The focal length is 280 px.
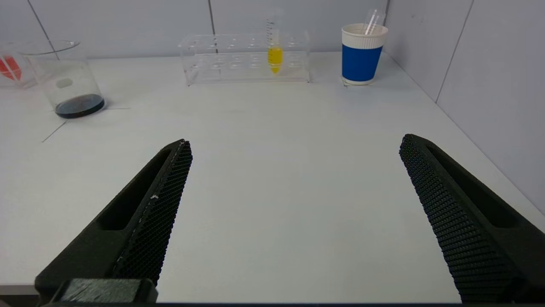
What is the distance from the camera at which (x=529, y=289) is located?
61 mm

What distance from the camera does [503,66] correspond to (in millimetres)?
307

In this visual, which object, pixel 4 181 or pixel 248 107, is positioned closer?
pixel 4 181

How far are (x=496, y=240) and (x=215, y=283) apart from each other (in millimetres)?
201

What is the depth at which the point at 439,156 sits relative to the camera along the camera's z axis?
10.2 centimetres

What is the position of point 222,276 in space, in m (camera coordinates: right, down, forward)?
(-0.043, 0.097, 0.227)

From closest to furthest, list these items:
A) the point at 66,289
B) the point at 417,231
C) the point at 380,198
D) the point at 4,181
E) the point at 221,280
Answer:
the point at 66,289, the point at 221,280, the point at 417,231, the point at 380,198, the point at 4,181

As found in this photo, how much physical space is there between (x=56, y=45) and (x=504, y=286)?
2.027ft

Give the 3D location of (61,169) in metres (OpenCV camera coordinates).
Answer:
(-0.266, 0.015, 0.343)

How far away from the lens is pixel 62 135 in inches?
16.01

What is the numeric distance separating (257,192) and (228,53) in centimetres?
41.6

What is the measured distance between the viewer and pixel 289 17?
63.2 centimetres

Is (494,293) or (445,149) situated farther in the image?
(445,149)

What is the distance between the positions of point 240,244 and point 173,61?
21.11 inches

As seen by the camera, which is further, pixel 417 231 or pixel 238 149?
pixel 238 149

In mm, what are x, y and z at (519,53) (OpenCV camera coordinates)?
(255, -108, 286)

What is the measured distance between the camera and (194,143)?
0.377m

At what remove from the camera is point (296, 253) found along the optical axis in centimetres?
24.1

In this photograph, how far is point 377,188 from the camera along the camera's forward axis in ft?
0.984

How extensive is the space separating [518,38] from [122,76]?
0.650m

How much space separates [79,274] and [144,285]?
0.017 metres

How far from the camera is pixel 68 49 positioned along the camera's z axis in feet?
1.288

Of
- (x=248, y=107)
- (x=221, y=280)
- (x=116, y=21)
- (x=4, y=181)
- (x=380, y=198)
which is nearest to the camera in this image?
(x=221, y=280)
